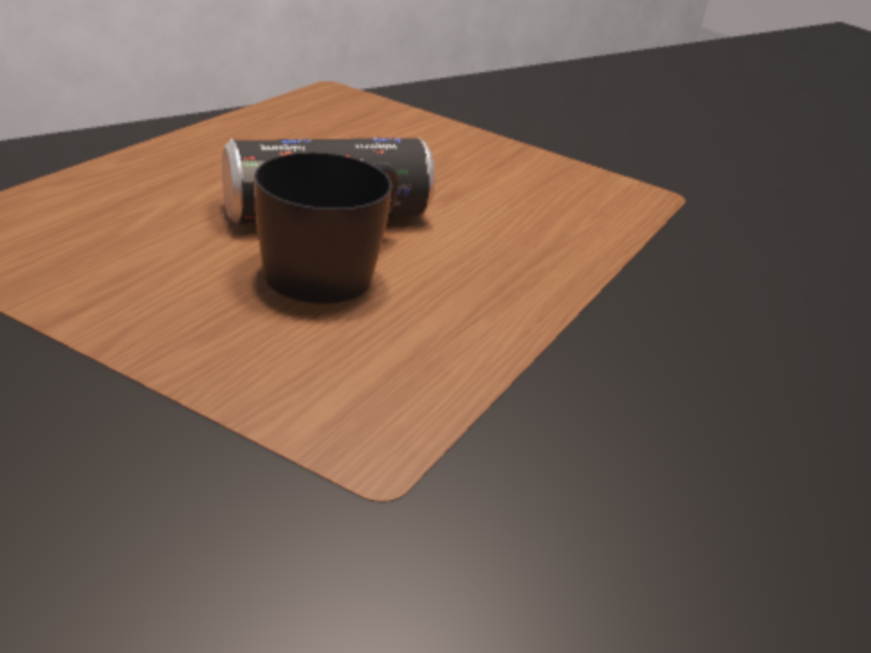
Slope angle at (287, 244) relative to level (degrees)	85
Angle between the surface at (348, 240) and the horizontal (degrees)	86
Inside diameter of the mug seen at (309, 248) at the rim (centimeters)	7.5
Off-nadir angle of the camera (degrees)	58
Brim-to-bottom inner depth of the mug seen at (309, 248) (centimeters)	5.9
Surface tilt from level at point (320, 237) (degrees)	86
